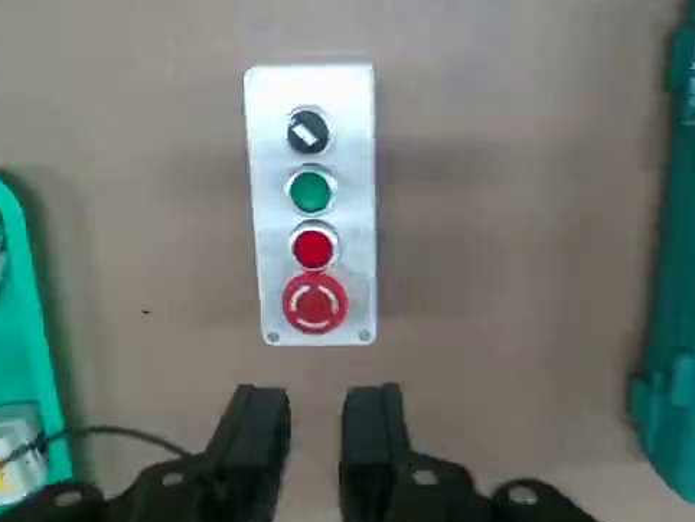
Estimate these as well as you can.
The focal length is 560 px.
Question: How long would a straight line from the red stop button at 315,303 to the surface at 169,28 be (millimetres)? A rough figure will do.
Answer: 204 mm

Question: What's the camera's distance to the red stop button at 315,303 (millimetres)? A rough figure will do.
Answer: 326 mm

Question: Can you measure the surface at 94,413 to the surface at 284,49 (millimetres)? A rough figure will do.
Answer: 323 mm

